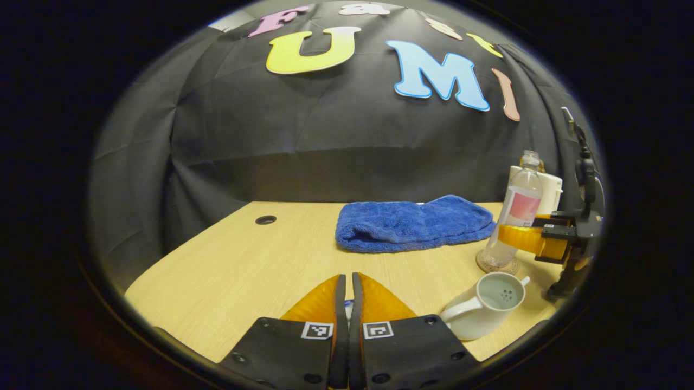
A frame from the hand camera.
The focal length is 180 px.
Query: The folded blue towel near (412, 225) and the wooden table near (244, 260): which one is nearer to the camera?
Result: wooden table
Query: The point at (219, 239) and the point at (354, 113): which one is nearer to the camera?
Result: point at (219, 239)
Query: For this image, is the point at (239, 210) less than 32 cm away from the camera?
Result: no
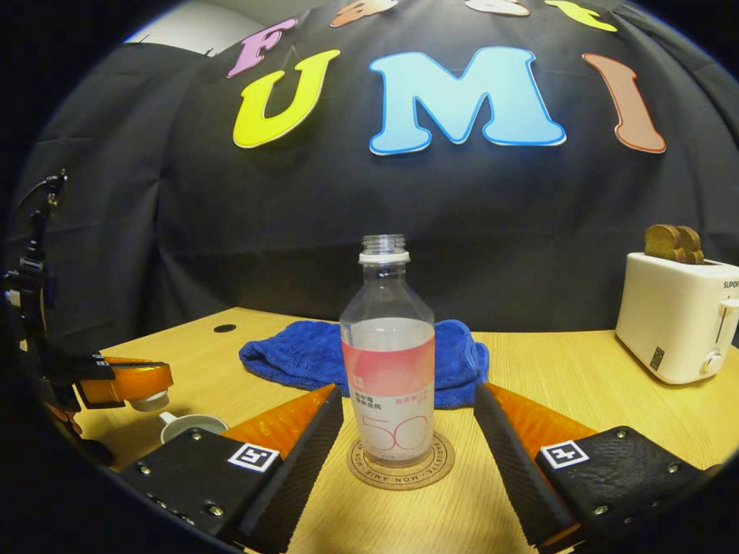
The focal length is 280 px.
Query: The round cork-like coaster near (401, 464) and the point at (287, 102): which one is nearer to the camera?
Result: round cork-like coaster near (401, 464)
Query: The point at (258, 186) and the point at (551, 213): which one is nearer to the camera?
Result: point at (551, 213)
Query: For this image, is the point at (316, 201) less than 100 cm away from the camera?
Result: yes
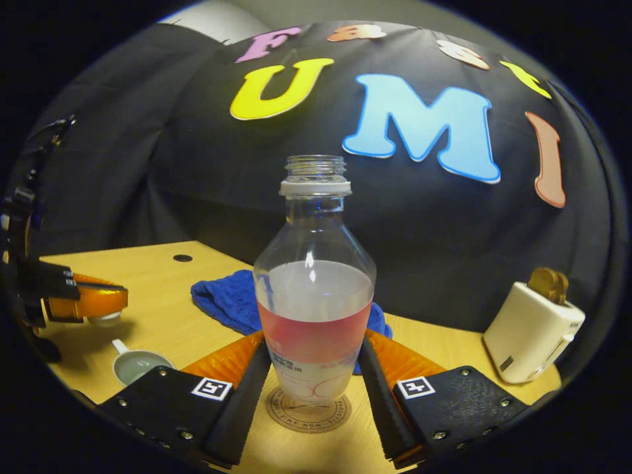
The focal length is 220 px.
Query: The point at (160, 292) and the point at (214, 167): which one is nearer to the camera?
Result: point at (160, 292)
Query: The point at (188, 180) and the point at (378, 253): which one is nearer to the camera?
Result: point at (378, 253)
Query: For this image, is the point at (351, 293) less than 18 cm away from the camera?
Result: yes
